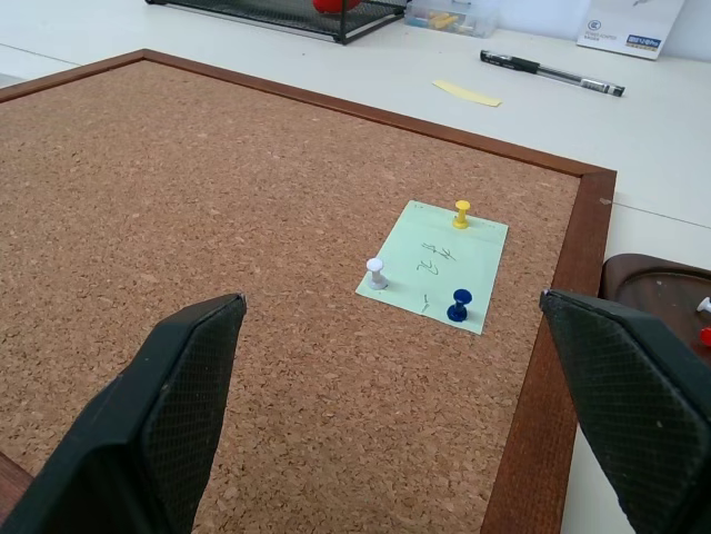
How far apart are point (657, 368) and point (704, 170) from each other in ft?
1.018

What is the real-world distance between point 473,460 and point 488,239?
10.8cm

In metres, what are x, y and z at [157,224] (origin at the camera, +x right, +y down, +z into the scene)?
(-0.088, -0.020, 0.198)

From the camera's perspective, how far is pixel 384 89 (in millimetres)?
371

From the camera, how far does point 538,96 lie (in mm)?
383

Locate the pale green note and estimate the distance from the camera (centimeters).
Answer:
[428, 258], 19.0 centimeters

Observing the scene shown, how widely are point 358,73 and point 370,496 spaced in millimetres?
369

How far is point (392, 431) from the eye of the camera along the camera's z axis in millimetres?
130

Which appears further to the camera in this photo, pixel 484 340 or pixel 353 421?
pixel 484 340

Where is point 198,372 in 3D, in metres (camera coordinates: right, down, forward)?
(-0.026, 0.017, 0.073)

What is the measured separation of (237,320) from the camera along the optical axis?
0.096 m

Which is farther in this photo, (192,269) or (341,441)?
(192,269)

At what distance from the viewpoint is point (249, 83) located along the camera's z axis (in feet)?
1.095

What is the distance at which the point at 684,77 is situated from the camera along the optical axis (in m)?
0.456

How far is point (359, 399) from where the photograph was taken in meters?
0.138

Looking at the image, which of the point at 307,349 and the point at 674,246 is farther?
the point at 674,246

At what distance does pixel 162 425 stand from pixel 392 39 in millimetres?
523

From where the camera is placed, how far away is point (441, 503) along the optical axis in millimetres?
116
